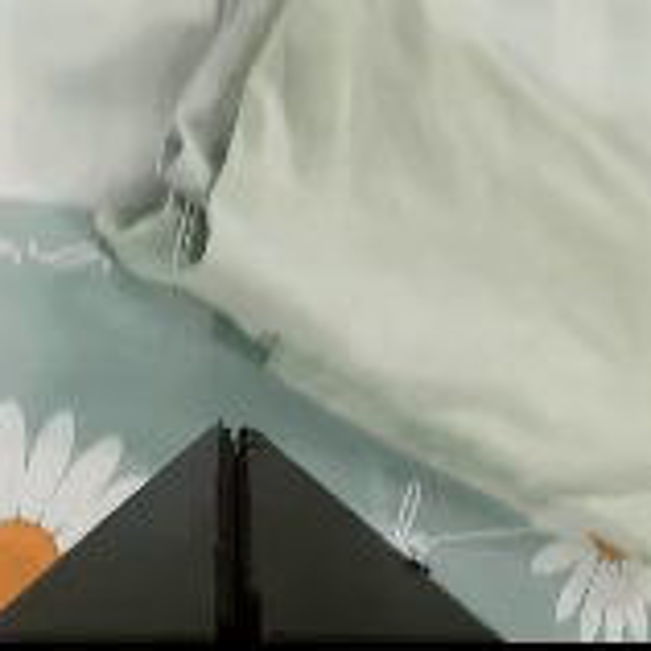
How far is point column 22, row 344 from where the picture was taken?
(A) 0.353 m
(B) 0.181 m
A
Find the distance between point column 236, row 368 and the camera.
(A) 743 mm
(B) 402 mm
B
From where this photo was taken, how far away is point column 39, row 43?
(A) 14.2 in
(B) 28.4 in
A
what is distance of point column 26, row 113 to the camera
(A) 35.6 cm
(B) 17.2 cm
A
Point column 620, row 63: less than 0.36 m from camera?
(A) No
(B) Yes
A
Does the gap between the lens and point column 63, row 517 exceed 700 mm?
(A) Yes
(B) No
B
